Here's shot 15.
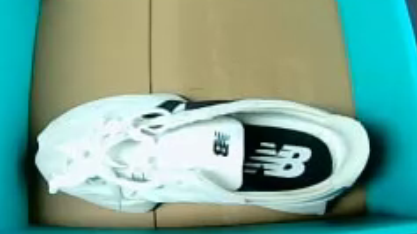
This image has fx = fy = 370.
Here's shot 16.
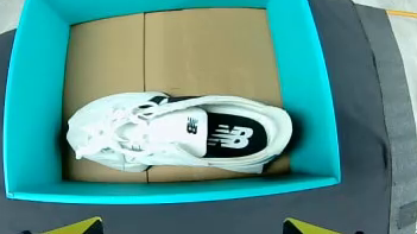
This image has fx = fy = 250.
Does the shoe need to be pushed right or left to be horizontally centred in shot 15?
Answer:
right
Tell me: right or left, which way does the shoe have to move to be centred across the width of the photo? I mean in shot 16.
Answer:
right
